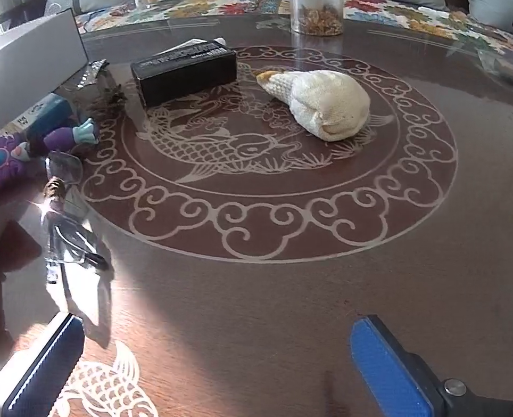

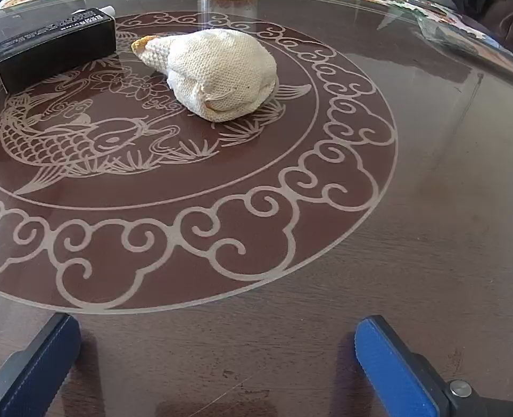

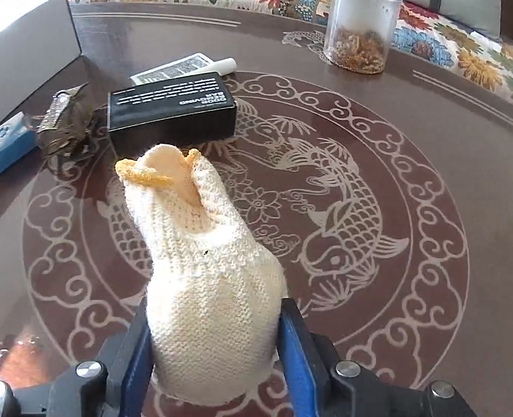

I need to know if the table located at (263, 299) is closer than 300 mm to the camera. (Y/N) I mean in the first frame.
Y.
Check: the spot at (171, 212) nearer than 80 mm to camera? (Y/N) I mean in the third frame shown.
N.
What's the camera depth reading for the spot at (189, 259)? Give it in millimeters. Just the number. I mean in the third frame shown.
103
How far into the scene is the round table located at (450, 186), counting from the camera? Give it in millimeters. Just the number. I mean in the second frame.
174
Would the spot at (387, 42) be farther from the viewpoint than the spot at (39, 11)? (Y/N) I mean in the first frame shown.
N.
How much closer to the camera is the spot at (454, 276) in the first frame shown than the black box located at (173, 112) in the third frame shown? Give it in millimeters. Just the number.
73
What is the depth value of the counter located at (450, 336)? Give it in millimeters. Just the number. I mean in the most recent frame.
181
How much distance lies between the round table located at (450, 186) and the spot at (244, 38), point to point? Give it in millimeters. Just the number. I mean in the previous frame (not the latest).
149
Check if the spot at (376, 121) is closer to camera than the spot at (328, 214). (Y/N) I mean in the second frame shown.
N.
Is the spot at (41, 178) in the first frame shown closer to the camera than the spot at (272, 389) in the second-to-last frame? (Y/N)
N.
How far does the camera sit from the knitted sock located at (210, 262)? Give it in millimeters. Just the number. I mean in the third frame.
104
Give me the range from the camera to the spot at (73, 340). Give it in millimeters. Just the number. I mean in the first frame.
93
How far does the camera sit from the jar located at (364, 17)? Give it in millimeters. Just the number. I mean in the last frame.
315
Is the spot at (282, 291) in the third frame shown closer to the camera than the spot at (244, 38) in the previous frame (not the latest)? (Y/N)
Y.
